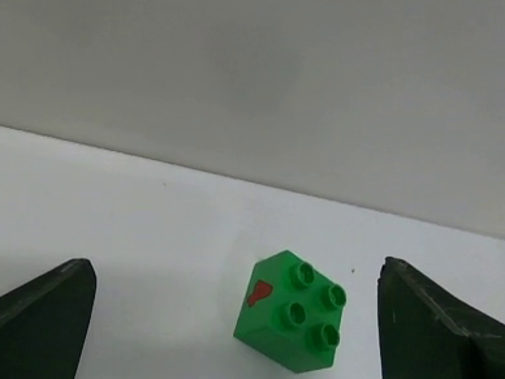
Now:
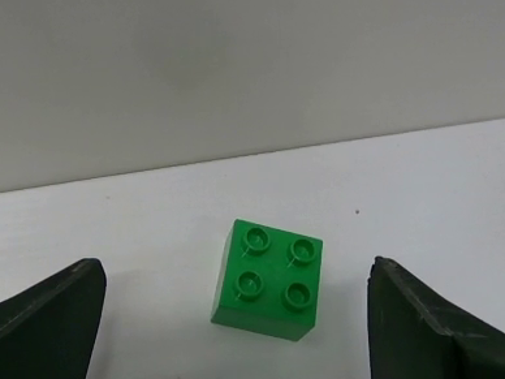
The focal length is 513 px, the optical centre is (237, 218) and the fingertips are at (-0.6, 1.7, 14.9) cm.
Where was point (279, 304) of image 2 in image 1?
[309, 338]
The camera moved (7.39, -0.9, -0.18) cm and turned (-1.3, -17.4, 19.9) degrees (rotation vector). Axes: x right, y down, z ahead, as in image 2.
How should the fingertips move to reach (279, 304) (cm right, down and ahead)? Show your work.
Match in image 1: (309, 338)
Lens distortion: small
Corrected for the turn = (309, 338) rotated by (1.3, 17.4, -19.9) degrees = (517, 274)
Disparity in x = 517 − 279 = 238 px
Pixels from centre = 517 − 237 = 280 px
Depth = (focal length × move right − pixels from centre × move ahead) / disparity = (513 × 7.39 − 280 × (-0.18)) / 238 = (3791.07 − (-50.4)) / 238 = 3841.47 / 238 = 16.1 cm
Right of the camera = (x − centre x) × depth / focal length = (279 − 237) × 16.1 / 513 = 1.3 cm
Down from the camera = (y − centre y) × depth / focal length = (304 − 218) × 16.1 / 513 = 2.7 cm
From the fingertips = (right, down, depth) − fingertips = (1.3, 2.7, 16.1) − (-0.6, 1.7, 14.9) = (1.9, 1.0, 1.2) cm
Between the fingers? maybe
